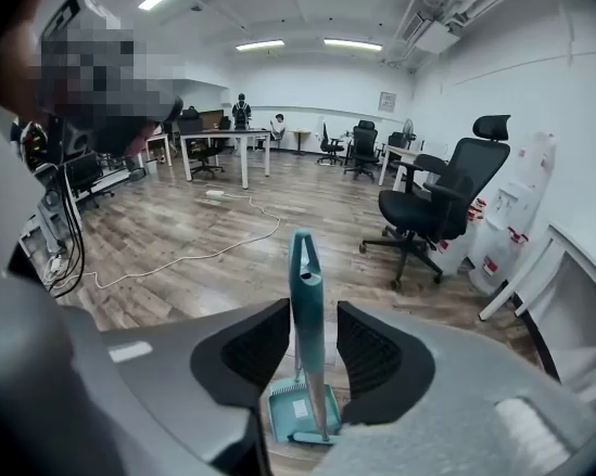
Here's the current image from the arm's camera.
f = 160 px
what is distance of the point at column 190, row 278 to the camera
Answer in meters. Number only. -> 0.940
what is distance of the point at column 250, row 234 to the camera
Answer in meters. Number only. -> 1.342
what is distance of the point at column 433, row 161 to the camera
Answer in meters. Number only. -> 1.272
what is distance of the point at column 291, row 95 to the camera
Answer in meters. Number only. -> 3.742
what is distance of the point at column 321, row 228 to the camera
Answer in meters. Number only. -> 1.478
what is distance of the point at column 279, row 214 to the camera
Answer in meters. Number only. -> 1.647
